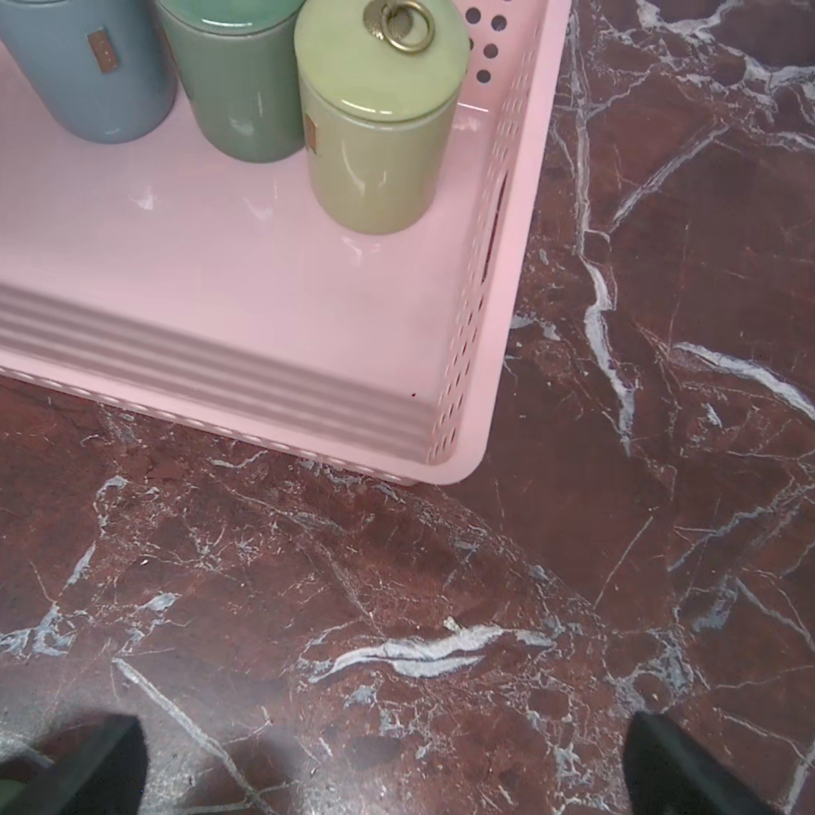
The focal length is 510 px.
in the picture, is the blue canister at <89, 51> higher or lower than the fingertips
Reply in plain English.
In the picture, the blue canister at <89, 51> appears higher than the fingertips.
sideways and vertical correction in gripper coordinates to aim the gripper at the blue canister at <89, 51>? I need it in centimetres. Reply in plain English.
To line the gripper up with the blue canister at <89, 51> in its own frame, it should move 14.8 centimetres to the left and 13.9 centimetres up.
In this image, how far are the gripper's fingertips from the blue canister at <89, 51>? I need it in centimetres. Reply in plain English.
Right now, the blue canister at <89, 51> is 31.8 centimetres from the gripper tips.
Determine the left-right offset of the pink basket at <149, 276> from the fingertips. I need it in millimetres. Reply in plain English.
Lining my fingers up with the pink basket at <149, 276> takes a sideways move of 136 millimetres to the left.
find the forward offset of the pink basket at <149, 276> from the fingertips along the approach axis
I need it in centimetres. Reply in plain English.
The approach-axis offset between the TCP and the pink basket at <149, 276> is 24.0 centimetres.
